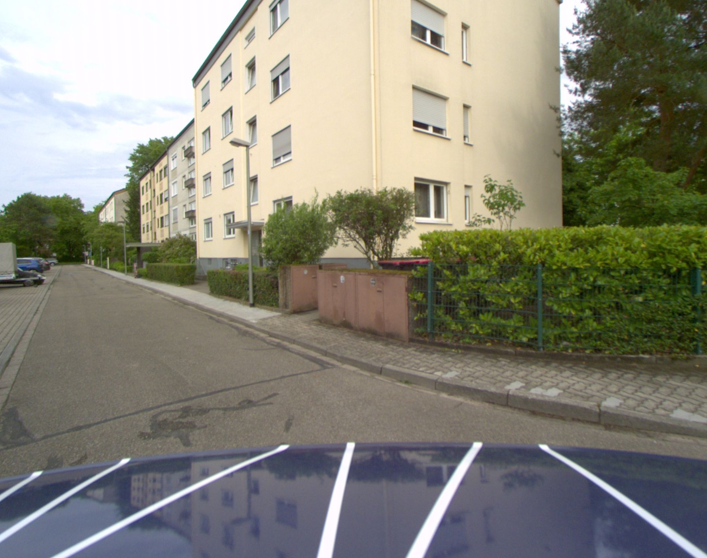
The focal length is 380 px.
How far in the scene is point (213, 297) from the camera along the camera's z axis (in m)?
13.3

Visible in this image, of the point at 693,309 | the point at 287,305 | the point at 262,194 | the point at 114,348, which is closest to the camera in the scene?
the point at 693,309

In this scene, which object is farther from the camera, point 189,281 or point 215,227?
point 215,227

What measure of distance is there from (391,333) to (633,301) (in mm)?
3351

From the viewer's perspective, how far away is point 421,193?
39.7ft

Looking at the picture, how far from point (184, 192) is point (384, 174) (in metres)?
30.2

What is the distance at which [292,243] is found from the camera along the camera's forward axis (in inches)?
370

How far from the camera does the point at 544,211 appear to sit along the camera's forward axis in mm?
15815

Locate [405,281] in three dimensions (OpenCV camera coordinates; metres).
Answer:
(0.87, 0.03, 6.37)

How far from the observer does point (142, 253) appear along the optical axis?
29.7 m

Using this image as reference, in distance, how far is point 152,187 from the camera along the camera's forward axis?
155ft

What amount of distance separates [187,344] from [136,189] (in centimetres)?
6336

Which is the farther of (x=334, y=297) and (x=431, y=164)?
(x=431, y=164)

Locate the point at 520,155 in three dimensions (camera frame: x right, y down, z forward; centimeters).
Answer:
(658, -486, 1456)

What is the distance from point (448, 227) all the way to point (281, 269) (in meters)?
5.65

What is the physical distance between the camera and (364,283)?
21.6ft

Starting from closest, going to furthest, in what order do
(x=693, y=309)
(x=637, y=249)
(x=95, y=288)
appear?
1. (x=693, y=309)
2. (x=637, y=249)
3. (x=95, y=288)

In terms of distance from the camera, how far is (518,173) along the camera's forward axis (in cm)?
1453

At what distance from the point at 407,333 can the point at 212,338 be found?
4.10 metres

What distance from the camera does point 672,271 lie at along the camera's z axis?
443 centimetres

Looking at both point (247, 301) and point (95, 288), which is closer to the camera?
point (247, 301)

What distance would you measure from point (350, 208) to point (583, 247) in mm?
3812

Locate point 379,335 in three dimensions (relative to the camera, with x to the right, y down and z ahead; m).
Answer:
(0.42, 0.92, 6.24)
